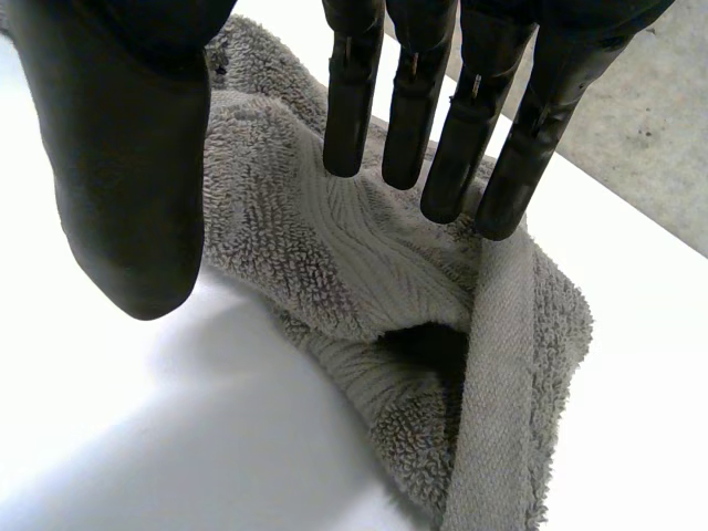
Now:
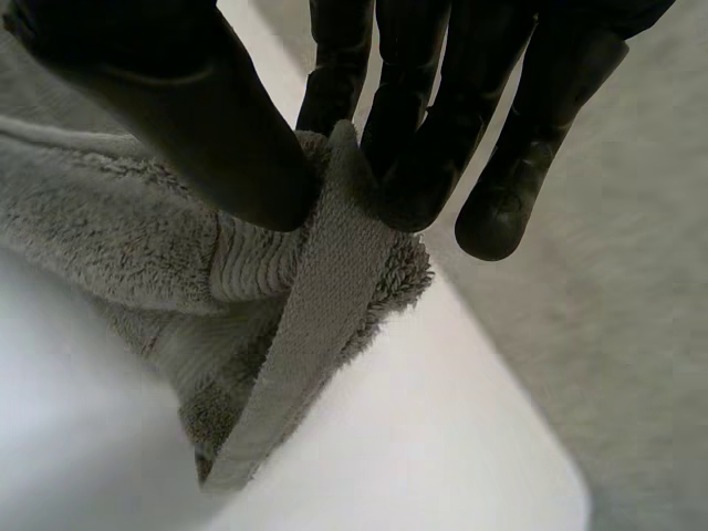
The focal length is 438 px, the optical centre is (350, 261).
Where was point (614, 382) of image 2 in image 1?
out of view
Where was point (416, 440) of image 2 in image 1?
out of view
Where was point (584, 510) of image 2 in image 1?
out of view
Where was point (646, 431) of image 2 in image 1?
out of view
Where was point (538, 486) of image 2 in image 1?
out of view
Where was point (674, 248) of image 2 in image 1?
out of view
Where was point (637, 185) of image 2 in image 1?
out of view
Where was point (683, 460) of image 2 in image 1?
out of view
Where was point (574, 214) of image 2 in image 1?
out of view
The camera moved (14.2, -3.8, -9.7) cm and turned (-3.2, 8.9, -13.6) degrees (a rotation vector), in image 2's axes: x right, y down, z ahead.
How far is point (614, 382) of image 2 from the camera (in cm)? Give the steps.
In image 1: out of view, so can't triangulate
Depth by eye ≈ 59.0 cm
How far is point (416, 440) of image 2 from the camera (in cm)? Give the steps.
In image 1: out of view, so can't triangulate
Depth by eye ≈ 49.1 cm
